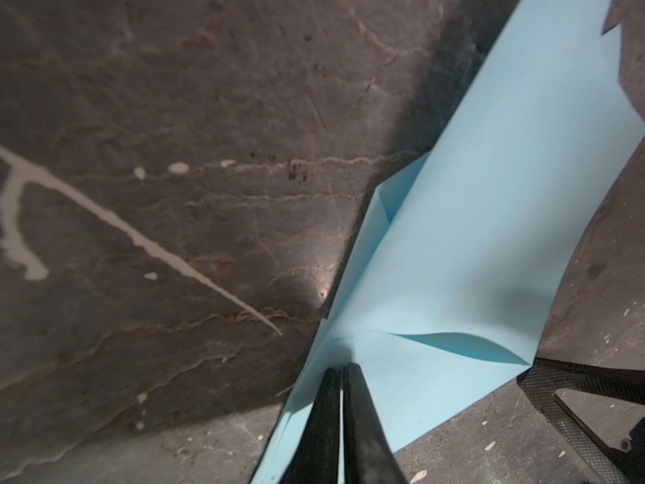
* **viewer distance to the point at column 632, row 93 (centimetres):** 8.8
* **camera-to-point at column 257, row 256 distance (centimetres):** 7.3
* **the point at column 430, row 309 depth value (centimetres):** 9.8
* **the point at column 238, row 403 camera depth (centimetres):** 9.0
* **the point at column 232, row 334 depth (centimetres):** 8.0
